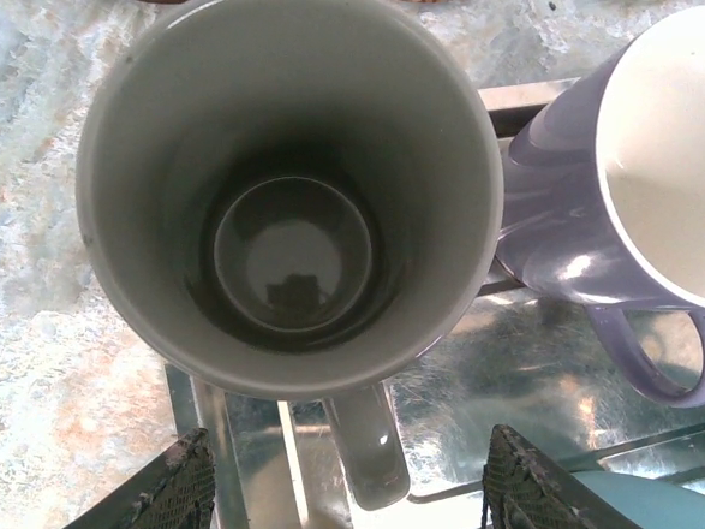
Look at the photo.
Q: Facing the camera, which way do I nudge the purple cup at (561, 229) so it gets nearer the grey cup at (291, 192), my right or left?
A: Right
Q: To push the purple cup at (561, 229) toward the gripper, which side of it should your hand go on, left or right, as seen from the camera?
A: Right
